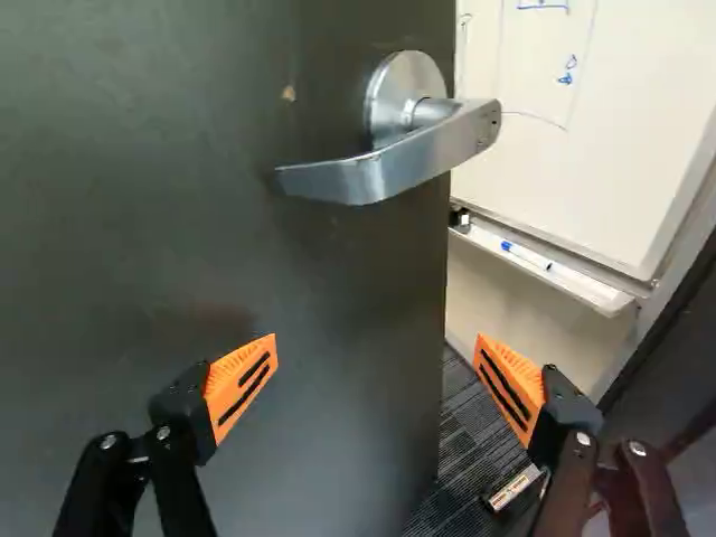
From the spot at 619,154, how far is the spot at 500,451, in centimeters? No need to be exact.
90
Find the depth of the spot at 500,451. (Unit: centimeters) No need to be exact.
87
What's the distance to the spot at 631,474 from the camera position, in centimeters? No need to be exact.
9
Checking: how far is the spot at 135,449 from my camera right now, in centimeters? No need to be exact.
10
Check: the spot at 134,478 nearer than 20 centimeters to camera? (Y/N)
Y
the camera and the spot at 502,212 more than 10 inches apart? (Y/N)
Y
